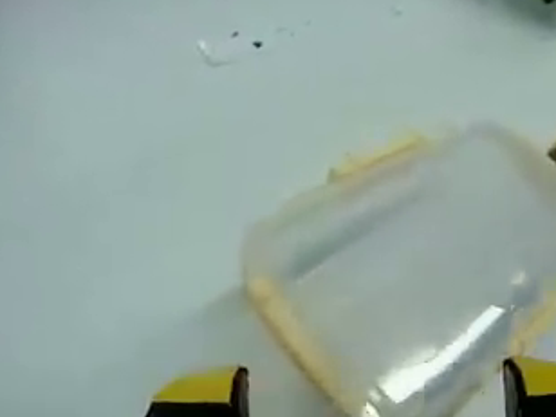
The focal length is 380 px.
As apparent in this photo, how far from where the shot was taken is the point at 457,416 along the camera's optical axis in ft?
0.548

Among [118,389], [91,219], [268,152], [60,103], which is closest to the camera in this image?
[118,389]

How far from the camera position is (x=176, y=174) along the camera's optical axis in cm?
26.8

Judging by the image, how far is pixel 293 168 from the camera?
27.1 centimetres

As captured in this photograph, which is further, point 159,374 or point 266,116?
point 266,116

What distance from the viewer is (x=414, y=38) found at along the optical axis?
0.400 meters

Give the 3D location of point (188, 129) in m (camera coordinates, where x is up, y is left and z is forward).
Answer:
(0.061, 0.073, 0.295)

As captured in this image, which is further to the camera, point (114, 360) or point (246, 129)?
point (246, 129)

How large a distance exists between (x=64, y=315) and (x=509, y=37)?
1.989 ft

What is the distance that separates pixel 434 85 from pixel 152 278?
306 mm

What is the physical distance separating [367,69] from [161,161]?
0.215m

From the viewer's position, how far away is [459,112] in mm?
318

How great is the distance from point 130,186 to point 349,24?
1.023 feet

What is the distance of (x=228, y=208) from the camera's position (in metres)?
0.251

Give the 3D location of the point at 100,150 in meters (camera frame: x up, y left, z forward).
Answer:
(0.043, 0.145, 0.282)

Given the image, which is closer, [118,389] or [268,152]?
[118,389]

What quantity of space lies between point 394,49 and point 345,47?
56 millimetres

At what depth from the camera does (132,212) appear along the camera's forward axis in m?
0.248

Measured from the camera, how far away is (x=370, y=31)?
0.404 metres

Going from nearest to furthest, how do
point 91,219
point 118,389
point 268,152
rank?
point 118,389, point 91,219, point 268,152

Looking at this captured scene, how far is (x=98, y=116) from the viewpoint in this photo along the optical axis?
30.6cm

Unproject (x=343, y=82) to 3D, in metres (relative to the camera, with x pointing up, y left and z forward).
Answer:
(0.117, -0.058, 0.337)

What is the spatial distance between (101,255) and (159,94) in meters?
0.158
